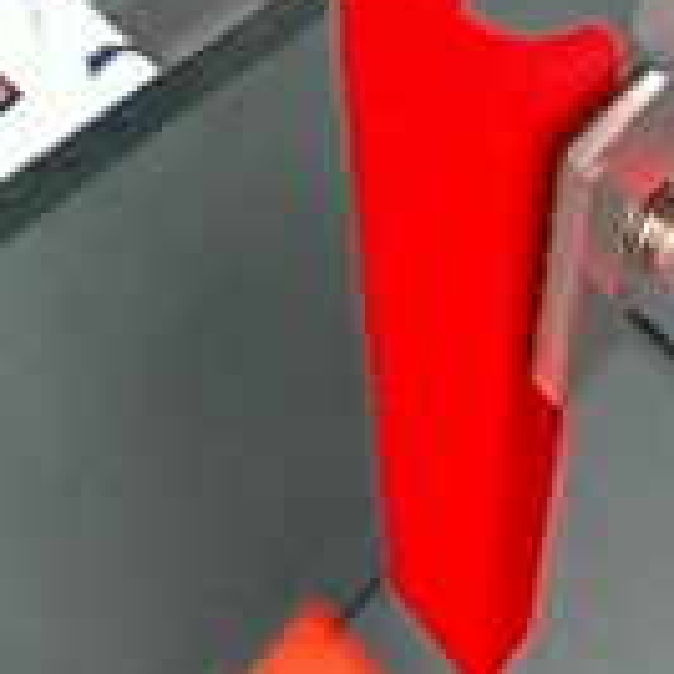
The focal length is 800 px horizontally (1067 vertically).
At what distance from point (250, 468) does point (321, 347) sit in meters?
0.060

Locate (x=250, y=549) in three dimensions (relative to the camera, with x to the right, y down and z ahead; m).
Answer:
(-0.042, 0.080, 0.401)

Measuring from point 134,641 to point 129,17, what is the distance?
63.6 cm

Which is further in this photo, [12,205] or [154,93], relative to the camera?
[154,93]

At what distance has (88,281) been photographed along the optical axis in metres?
0.370

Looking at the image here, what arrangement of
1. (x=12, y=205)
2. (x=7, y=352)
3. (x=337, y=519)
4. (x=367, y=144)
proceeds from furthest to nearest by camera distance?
(x=337, y=519), (x=12, y=205), (x=7, y=352), (x=367, y=144)

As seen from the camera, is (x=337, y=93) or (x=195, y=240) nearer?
(x=195, y=240)

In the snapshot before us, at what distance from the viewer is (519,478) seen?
166 millimetres

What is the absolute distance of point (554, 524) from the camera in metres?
0.448

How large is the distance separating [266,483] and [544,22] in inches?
10.83

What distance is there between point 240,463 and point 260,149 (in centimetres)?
11.7

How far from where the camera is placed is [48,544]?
0.360 metres

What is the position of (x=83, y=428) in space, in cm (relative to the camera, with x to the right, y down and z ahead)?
(-11.2, 3.1, 36.7)

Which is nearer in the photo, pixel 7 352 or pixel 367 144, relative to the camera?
pixel 367 144

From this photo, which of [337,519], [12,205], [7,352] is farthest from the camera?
[337,519]

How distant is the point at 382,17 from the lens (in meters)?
0.125

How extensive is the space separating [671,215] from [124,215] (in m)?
0.307

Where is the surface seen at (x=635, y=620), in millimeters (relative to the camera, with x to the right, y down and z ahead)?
(164, 117, 414)

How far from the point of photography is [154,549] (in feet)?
1.246

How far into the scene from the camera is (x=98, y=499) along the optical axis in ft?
1.213

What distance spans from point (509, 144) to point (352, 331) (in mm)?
317

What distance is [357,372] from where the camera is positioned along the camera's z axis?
0.430m

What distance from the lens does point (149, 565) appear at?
0.379 m
